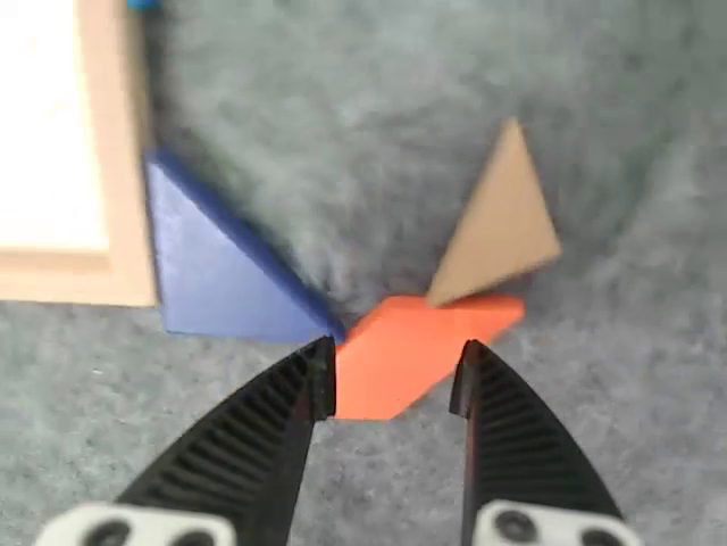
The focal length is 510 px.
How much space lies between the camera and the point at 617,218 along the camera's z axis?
0.408ft

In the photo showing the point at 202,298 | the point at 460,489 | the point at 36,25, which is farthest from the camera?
the point at 460,489

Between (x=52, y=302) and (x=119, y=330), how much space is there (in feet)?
0.063

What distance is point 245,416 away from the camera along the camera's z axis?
0.313ft

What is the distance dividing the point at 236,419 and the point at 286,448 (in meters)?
0.011

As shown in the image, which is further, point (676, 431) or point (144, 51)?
point (676, 431)

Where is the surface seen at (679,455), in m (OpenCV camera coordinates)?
(0.095, 0.056, 0.153)

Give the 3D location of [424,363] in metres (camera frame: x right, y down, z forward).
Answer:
(0.017, 0.025, 0.135)

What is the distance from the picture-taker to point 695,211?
0.122 meters

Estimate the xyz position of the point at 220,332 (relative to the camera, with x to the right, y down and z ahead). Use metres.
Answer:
(-0.036, 0.017, 0.135)

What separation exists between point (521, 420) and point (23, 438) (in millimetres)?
154

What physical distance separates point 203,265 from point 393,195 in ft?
0.161

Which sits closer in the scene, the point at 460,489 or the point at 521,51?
the point at 521,51

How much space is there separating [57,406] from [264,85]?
11.6 centimetres

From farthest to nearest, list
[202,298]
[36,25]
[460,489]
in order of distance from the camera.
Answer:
[460,489], [202,298], [36,25]

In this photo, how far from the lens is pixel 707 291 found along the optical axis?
0.131 m

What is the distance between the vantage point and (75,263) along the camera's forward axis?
12.9 centimetres

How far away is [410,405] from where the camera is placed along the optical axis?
15.0 centimetres

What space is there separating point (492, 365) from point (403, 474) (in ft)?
0.222

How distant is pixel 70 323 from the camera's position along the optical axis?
14.4cm

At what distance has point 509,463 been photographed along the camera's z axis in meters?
0.085

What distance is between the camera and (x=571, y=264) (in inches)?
5.11

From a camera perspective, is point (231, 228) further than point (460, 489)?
No
